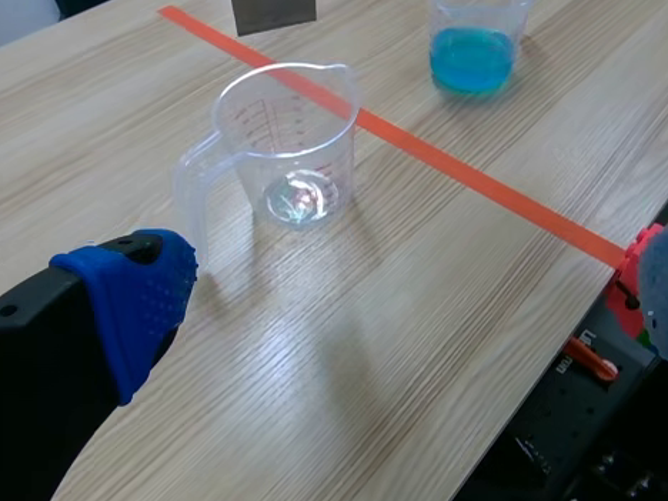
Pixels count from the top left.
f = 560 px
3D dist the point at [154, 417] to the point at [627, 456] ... 368 mm
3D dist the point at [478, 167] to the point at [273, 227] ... 167 mm
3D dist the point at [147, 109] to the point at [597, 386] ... 500 mm
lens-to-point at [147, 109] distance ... 510 mm
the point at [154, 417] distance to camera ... 329 mm
